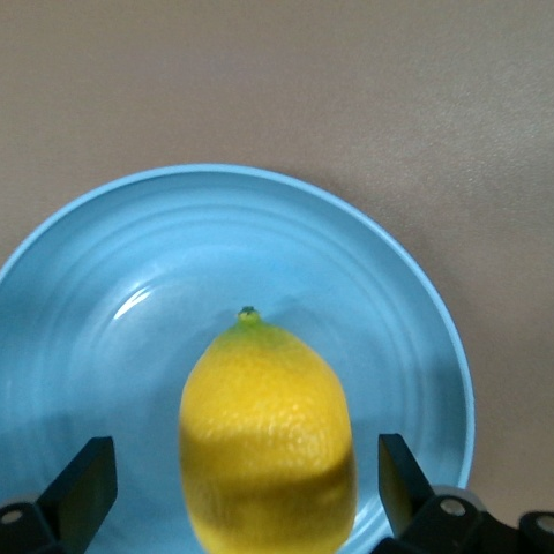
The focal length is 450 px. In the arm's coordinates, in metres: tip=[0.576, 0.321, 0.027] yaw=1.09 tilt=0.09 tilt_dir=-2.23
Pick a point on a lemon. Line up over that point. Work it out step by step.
Lemon: at (268, 470)
Where the gripper would land: (248, 441)
Error right in the image ~ 0.012 m
Error up in the image ~ 0.010 m, after correcting for the viewing angle (in raw pixels, the point is below the landing spot)
Image right, in the arm's axes = (cos(yaw), sin(yaw)) = (cos(1.09), sin(1.09)) = (0.462, 0.887)
Image up, in the arm's axes = (-sin(yaw), cos(yaw)) = (-0.887, 0.462)
Move = error right * image right + error up * image up = 0.012 * (0.462, 0.887) + 0.010 * (-0.887, 0.462) = (-0.003, 0.015) m
Goal = tip + move = (0.576, 0.321) + (-0.003, 0.015) = (0.573, 0.336) m
Length of the move = sqrt((-0.003)**2 + 0.015**2) = 0.015 m
Already lined up (within 0.02 m)? 0.015 < 0.02, so yes
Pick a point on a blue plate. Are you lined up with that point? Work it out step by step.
Blue plate: at (96, 320)
Where the gripper would land: (248, 441)
Error right in the image ~ -0.063 m
Error up in the image ~ 0.041 m
Image right, in the arm's axes = (cos(yaw), sin(yaw)) = (cos(1.09), sin(1.09)) = (0.462, 0.887)
Image up, in the arm's axes = (-sin(yaw), cos(yaw)) = (-0.887, 0.462)
Move = error right * image right + error up * image up = -0.063 * (0.462, 0.887) + 0.041 * (-0.887, 0.462) = (-0.065, -0.037) m
Goal = tip + move = (0.576, 0.321) + (-0.065, -0.037) = (0.511, 0.284) m
Length of the move = sqrt((-0.065)**2 + (-0.037)**2) = 0.075 m
Lined up (within 0.02 m)? 0.075 >= 0.02, so no
